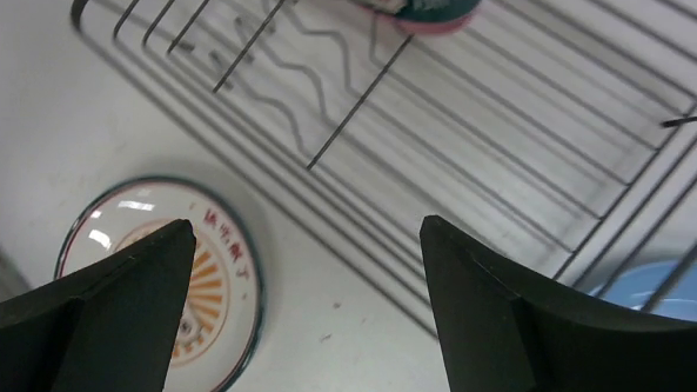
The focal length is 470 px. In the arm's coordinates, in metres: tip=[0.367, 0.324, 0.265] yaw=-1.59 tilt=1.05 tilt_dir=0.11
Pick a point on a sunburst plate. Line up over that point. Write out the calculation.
Sunburst plate: pixel (212, 291)
Where the gripper would land: (380, 236)
Error right in the image: about -0.141 m
Error up in the image: about -0.045 m
Image right, in the arm's axes = (cos(yaw), sin(yaw)) = (cos(-1.59), sin(-1.59)) = (-0.019, -1.000)
Image up, in the arm's axes = (-sin(yaw), cos(yaw)) = (1.000, -0.019)
Move = error right * image right + error up * image up = -0.141 * (-0.019, -1.000) + (-0.045) * (1.000, -0.019) = (-0.042, 0.142) m
Goal = tip + move = (0.367, 0.324) + (-0.042, 0.142) = (0.325, 0.466) m
Distance to move = sqrt((-0.042)^2 + 0.142^2) = 0.148 m
Lined up before the move (within 0.02 m)? 0.148 >= 0.02, so no
